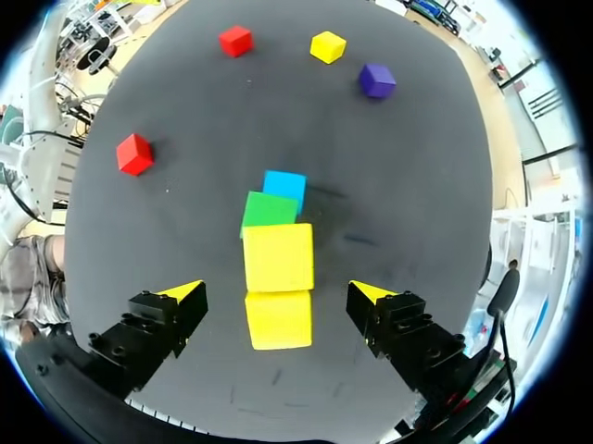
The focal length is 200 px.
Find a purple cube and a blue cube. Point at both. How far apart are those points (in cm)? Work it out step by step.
Purple cube: pixel (377, 82), depth ≈ 15.8 cm
Blue cube: pixel (281, 184), depth ≈ 14.6 cm
Gap across the image ≈ 15.8 cm
Depth gap = 15.8 - 14.6 = 1.2 cm
Total distance = √(gap across the image² + depth gap²) = √(15.8² + 1.2²) = 15.8 cm
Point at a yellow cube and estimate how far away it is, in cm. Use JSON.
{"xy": [279, 316], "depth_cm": 8.2}
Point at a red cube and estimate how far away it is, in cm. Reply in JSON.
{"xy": [134, 153], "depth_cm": 14.4}
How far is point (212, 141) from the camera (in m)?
0.176
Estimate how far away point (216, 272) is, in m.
0.170
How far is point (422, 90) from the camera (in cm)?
18.4
